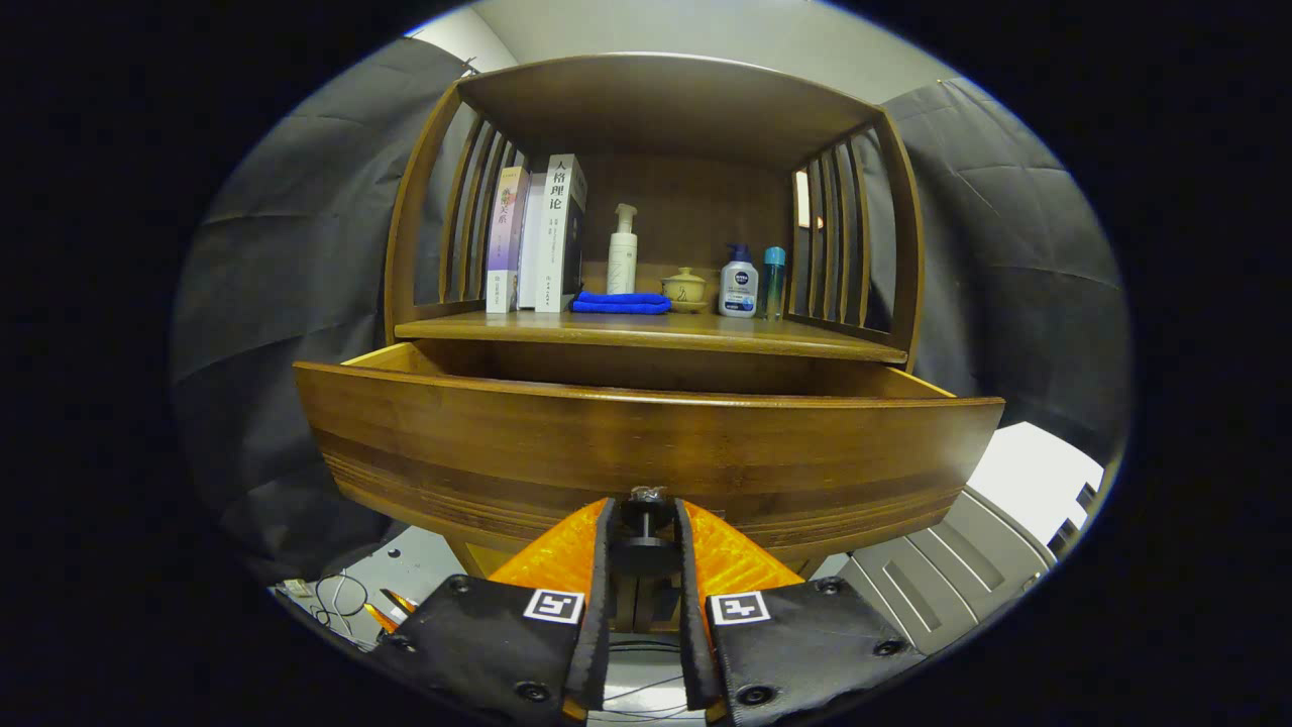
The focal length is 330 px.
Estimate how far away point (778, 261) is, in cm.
46.8
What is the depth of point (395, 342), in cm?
24.7
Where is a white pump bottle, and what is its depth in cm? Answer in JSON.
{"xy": [621, 261], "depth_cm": 45.5}
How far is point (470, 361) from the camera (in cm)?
34.5
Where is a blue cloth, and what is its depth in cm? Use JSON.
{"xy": [643, 304], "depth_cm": 42.7}
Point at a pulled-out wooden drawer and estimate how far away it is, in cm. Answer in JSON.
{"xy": [481, 432], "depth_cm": 14.0}
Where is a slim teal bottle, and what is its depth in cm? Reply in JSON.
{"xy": [773, 258], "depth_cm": 46.8}
